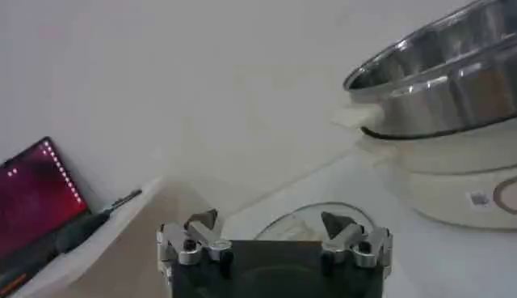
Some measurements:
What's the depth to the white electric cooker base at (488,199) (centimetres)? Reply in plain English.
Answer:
About 30.0 cm from the camera.
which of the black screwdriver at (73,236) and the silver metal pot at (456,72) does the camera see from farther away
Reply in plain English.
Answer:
The black screwdriver sits farther back.
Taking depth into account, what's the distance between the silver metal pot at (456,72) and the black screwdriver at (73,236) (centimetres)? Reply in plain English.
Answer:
roughly 65.8 cm
